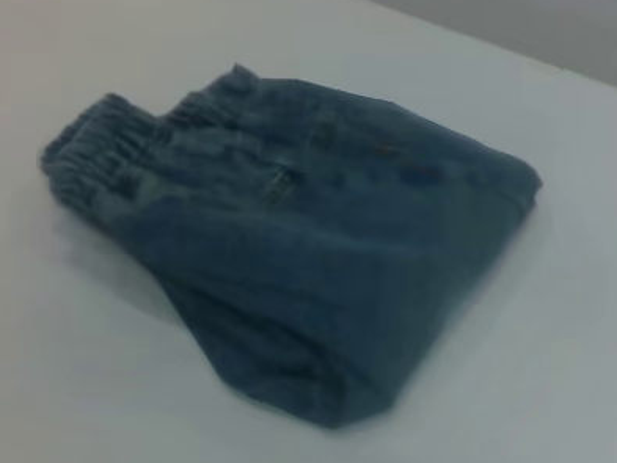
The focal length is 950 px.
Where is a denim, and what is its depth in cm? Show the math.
Position in the image: (311, 223)
Endpoints: (151, 115), (444, 321)
Span in pixels = sqrt((444 - 151)^2 + (321 - 115)^2) = 358 px
Real span: about 23.2 cm
Depth = focal length * real span / span in pixels = 950 * 23.2 / 358 = 61.6 cm
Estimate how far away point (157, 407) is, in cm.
53.9
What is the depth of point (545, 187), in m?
0.68
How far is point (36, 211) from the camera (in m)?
0.63
